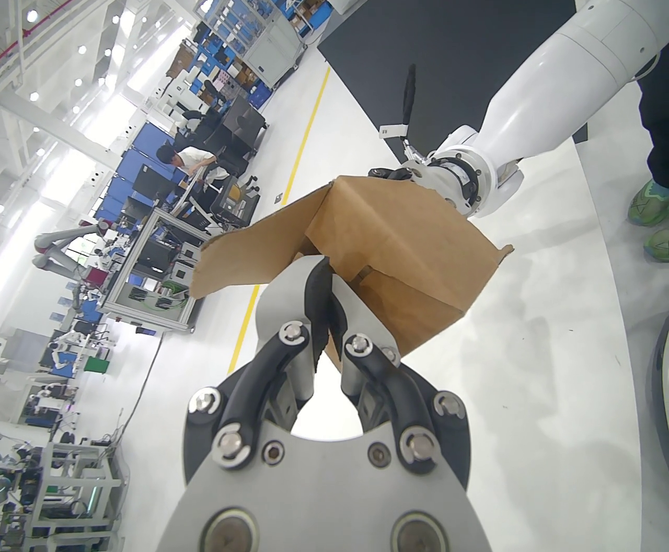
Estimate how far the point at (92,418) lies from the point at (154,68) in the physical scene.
859 centimeters.

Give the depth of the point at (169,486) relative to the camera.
199 centimeters.

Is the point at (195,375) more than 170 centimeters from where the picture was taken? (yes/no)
Yes.

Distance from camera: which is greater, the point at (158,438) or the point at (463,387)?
The point at (158,438).

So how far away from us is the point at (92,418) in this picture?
481 centimeters.

